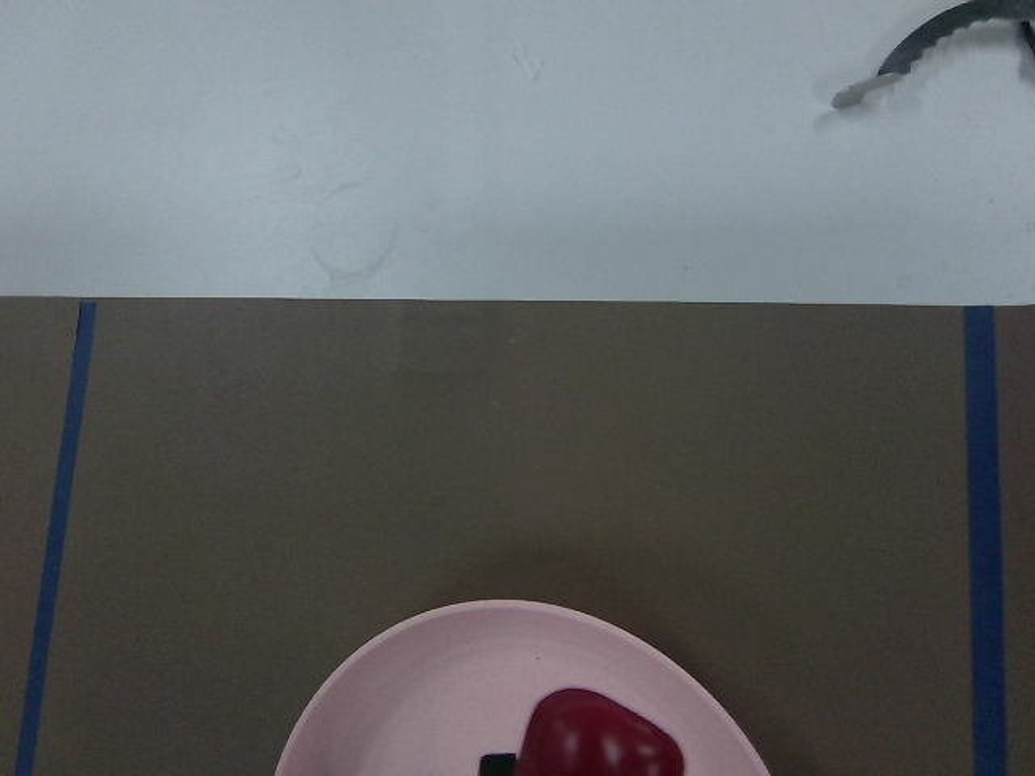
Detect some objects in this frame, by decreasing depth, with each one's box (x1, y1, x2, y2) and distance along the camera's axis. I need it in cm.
- pink plate: [277, 600, 768, 776], 29.7 cm
- red apple: [514, 689, 684, 776], 17.1 cm

